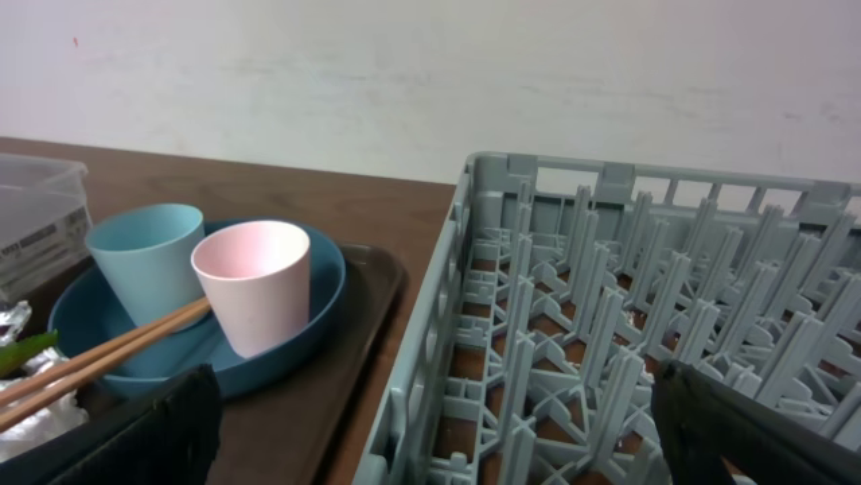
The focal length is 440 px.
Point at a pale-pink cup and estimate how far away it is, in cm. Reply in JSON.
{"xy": [252, 257], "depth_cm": 32.4}
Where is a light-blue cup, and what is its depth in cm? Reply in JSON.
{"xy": [121, 240], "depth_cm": 32.5}
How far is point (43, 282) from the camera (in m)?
0.376
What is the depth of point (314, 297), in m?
0.360
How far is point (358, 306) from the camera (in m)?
0.386
